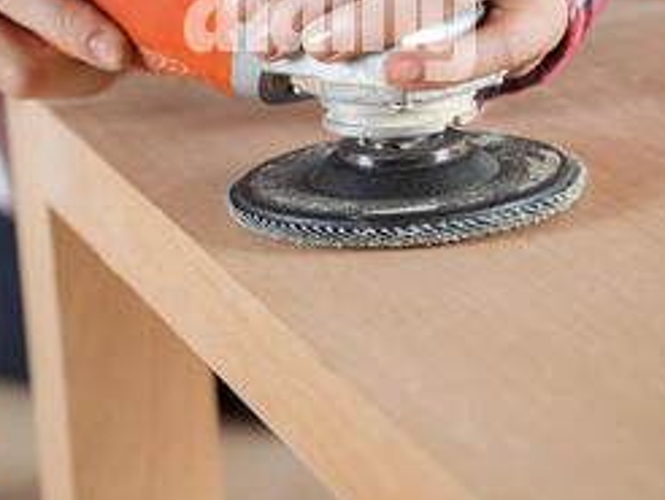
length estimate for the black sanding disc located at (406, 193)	0.12 metres
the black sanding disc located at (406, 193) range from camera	0.75 metres
